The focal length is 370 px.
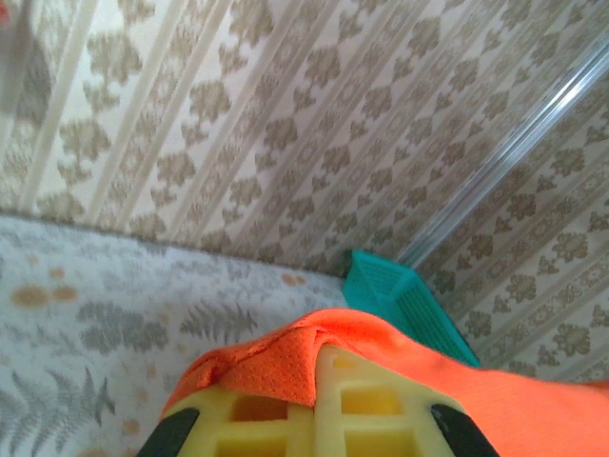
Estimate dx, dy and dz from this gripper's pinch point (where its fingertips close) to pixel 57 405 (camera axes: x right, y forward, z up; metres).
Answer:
(-0.285, 0.322, -0.165)

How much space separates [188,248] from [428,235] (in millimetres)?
646

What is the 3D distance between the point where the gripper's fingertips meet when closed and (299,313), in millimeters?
717

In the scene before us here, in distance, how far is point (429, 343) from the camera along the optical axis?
94.3 centimetres

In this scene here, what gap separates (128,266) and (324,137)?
0.421m

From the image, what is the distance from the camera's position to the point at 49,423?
0.399 metres

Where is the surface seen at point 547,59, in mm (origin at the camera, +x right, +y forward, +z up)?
(511, 782, 361)

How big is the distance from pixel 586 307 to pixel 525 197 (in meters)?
0.275

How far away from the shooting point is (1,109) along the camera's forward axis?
19.20 inches

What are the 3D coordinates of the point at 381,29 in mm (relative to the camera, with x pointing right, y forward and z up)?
(121, 608, 329)

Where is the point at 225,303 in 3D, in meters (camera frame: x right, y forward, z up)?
(-0.153, 0.693, -0.139)

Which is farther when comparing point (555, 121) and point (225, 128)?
point (555, 121)

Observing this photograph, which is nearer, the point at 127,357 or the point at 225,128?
the point at 127,357

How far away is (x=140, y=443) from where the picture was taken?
0.434 metres

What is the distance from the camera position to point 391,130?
76.0 cm

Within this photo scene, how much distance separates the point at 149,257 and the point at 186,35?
376mm

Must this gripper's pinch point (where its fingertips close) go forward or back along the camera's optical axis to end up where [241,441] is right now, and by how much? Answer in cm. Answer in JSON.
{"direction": "back", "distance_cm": 3.5}

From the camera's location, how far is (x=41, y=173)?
55.9 centimetres

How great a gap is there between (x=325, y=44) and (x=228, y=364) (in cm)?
61.1

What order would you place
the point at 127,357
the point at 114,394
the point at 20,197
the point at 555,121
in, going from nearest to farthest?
the point at 114,394, the point at 127,357, the point at 20,197, the point at 555,121

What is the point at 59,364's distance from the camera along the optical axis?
17.66 inches

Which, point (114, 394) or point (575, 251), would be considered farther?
point (575, 251)

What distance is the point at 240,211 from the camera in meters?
0.753

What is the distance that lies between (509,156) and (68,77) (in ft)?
3.035

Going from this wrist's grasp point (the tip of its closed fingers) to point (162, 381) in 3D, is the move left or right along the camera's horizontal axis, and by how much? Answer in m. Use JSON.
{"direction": "left", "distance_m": 0.202}

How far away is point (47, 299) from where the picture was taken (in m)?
0.501

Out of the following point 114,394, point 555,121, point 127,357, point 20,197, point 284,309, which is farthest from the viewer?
point 555,121
